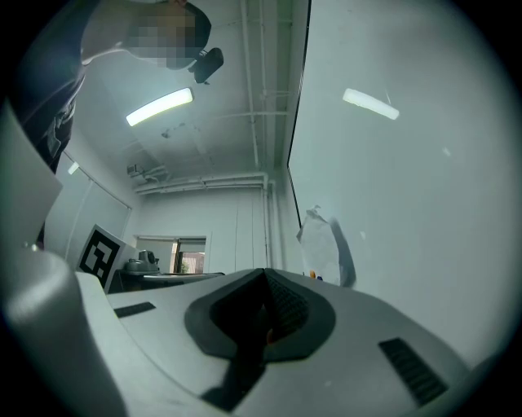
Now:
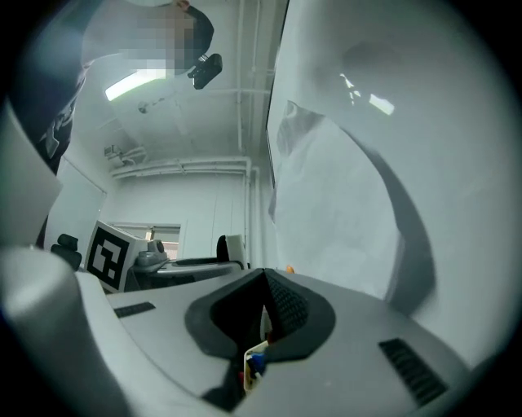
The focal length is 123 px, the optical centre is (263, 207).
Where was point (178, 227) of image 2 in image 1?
[203, 239]
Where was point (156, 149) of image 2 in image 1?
[176, 167]
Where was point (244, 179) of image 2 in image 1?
[262, 192]
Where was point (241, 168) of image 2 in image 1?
[259, 182]
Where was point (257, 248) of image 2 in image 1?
[277, 257]
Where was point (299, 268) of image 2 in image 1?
[317, 271]
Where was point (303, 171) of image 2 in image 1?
[319, 231]
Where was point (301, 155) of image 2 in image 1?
[318, 224]
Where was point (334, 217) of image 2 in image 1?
[329, 253]
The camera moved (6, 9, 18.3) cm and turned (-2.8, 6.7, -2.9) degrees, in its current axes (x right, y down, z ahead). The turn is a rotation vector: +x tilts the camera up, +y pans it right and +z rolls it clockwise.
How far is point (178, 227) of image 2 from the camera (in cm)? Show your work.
Match in image 1: (203, 239)
Lens distortion: too large to triangulate
Depth by eye ≈ 195.9 cm
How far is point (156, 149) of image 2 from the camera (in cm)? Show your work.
Match in image 1: (176, 167)
Lens distortion: too large to triangulate
Depth by eye ≈ 224.2 cm
